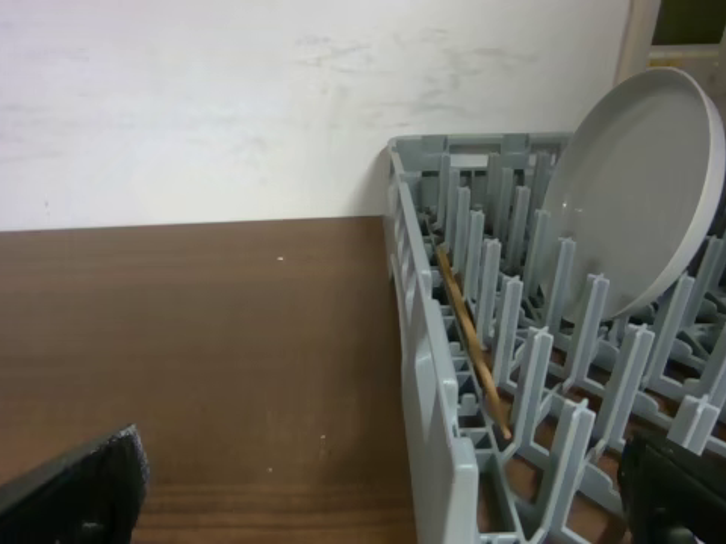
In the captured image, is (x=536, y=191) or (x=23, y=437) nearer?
(x=23, y=437)

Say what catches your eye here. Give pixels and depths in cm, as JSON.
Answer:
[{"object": "chopsticks", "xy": [471, 340], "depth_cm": 36.1}, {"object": "plate", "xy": [637, 189], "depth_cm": 34.6}]

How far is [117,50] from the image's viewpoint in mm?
517

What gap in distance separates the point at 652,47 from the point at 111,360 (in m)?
0.63

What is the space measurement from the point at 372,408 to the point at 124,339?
0.22 metres

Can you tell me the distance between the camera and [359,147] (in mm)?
579

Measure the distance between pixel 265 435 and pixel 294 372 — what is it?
2.43 inches

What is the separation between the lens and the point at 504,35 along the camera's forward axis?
1.726ft

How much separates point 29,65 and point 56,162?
0.345ft

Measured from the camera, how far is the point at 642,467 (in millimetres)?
84

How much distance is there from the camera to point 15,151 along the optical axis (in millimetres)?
566

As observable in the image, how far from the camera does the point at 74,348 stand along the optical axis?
0.41 meters

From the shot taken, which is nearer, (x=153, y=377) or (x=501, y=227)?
(x=153, y=377)

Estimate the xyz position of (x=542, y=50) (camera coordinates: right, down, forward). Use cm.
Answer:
(19.9, -24.6, 53.5)

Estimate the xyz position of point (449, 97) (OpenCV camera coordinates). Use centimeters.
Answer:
(10.0, -19.9, 55.6)

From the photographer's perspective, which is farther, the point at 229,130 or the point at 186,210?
the point at 186,210

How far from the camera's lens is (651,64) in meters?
0.55

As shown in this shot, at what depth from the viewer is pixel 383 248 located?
547 mm
